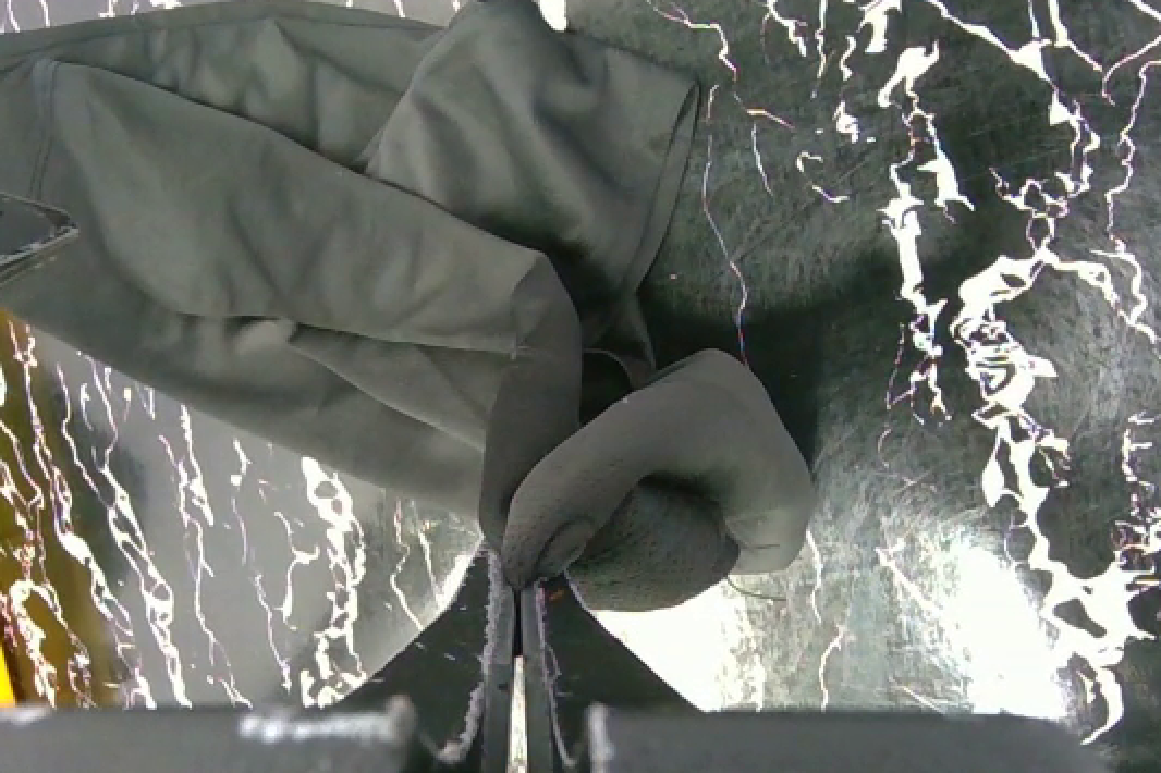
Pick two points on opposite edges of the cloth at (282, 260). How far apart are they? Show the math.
Actual size ≈ 21.6 cm
Endpoints: (213, 412), (393, 17)
Size in the image = sqrt((393 - 213)^2 + (412 - 17)^2) = 434 px
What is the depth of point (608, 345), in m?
0.34
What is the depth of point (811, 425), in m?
0.32
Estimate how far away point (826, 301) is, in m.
0.31
